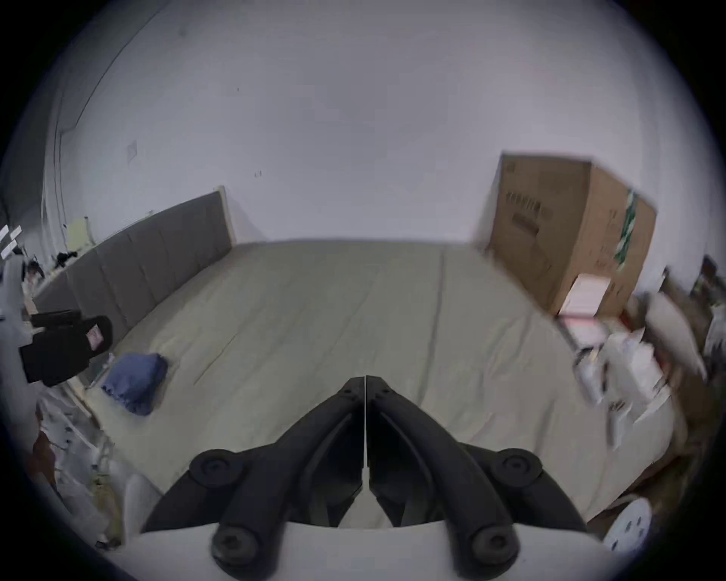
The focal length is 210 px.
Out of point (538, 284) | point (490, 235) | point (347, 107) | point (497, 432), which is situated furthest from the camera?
point (490, 235)

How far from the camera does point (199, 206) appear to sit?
0.852m

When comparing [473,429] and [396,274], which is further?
[396,274]

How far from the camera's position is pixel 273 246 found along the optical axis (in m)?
1.034

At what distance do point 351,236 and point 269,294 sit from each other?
1.929 feet

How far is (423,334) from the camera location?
18.82 inches

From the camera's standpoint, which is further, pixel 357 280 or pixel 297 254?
pixel 297 254

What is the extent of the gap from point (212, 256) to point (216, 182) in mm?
455

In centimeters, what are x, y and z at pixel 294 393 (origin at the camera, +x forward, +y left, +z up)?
(34.6, 12.3, -18.4)

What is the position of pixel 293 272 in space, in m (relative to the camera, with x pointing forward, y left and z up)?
(0.760, 0.253, 0.066)

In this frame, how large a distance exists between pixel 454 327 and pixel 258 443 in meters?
0.481

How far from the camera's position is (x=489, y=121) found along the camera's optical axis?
26.38 inches

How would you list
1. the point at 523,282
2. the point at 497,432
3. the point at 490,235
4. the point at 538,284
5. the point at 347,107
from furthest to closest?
the point at 490,235, the point at 347,107, the point at 523,282, the point at 538,284, the point at 497,432

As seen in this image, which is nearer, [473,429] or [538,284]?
[473,429]

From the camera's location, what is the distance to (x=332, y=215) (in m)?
1.042

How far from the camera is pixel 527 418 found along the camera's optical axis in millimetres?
269

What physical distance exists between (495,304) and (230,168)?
141.0 centimetres

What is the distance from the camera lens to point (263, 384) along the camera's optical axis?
0.357m

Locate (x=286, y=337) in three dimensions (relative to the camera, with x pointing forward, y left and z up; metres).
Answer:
(0.472, 0.178, -0.107)

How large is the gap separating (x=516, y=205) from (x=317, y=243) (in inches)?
36.90

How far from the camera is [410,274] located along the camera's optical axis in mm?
728

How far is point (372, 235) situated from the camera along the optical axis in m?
1.072

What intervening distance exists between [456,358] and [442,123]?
3.153 feet
